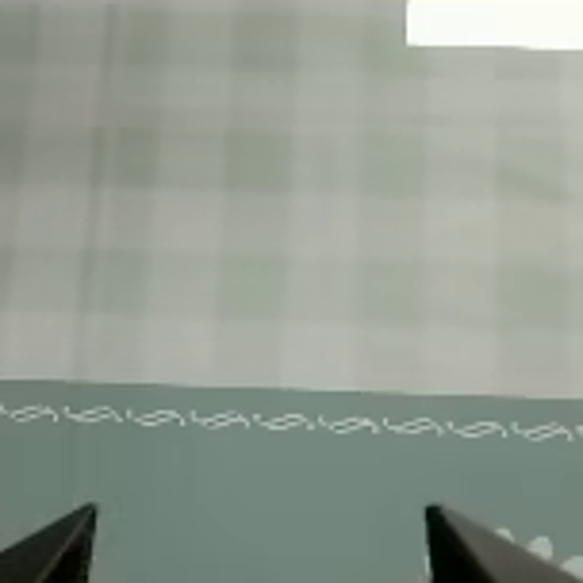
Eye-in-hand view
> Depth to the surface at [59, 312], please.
around 50.8 centimeters
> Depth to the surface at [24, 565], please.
around 15.2 centimeters
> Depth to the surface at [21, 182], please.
around 53.4 centimeters
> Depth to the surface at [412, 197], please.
around 53.7 centimeters
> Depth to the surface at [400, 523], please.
around 47.6 centimeters
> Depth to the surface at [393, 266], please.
around 52.3 centimeters
